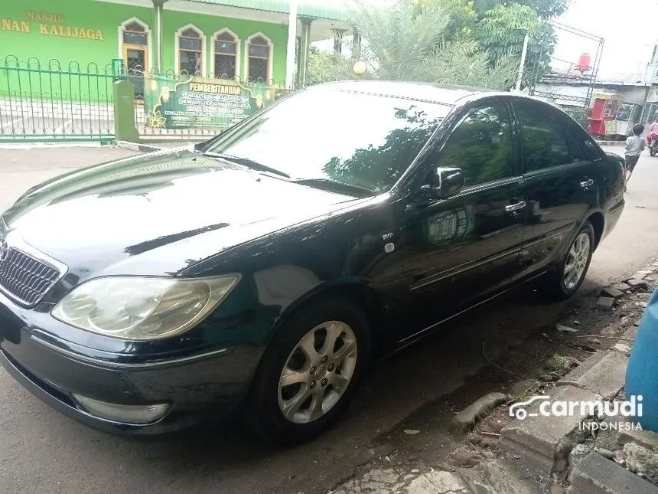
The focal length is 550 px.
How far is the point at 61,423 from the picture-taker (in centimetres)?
265

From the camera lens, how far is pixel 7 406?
276 centimetres

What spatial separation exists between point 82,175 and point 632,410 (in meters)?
3.04

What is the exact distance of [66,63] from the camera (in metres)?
17.7

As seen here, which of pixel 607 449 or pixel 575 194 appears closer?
pixel 607 449

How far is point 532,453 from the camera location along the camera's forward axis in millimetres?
2453

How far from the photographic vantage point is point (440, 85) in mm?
3674

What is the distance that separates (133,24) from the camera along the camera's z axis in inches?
719

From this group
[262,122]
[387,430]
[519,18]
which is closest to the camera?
[387,430]

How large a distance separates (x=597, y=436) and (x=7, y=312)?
2563 millimetres

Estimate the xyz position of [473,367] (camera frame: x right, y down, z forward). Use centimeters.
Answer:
(93, 78, 358)

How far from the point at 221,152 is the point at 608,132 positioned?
26.6 meters

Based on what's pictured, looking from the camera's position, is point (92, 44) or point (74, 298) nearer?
point (74, 298)

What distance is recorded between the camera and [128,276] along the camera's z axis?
82.7 inches

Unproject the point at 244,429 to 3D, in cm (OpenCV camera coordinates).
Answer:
(-40, 86, 262)

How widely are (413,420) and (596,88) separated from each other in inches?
1327

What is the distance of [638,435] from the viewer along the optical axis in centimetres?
220

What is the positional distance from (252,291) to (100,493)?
1053 millimetres

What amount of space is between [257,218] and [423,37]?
10104 millimetres

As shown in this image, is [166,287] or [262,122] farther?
[262,122]

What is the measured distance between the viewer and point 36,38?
17188 mm

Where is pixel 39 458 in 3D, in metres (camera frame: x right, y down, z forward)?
(-1.27, 0.92, 2.42)

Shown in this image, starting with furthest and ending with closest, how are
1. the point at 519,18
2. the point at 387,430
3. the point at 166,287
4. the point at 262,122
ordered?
1. the point at 519,18
2. the point at 262,122
3. the point at 387,430
4. the point at 166,287
